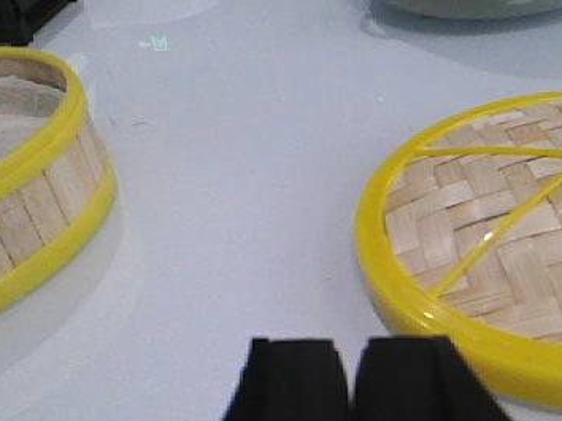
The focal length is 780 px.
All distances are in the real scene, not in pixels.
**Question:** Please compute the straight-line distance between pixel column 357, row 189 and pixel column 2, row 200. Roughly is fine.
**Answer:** It's about 18cm.

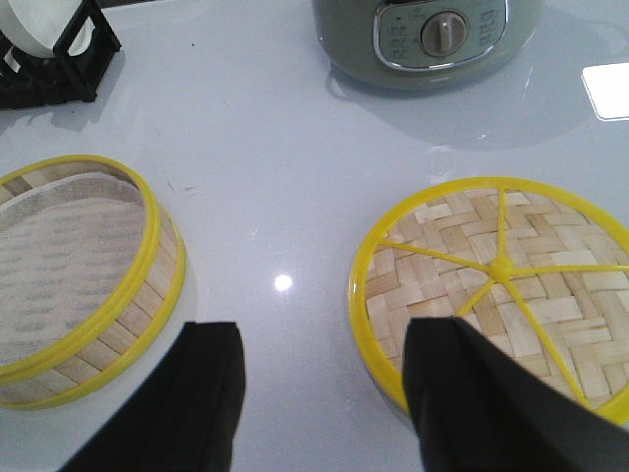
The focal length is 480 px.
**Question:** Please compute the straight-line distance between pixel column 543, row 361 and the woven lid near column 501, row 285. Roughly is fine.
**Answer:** It's about 5cm.

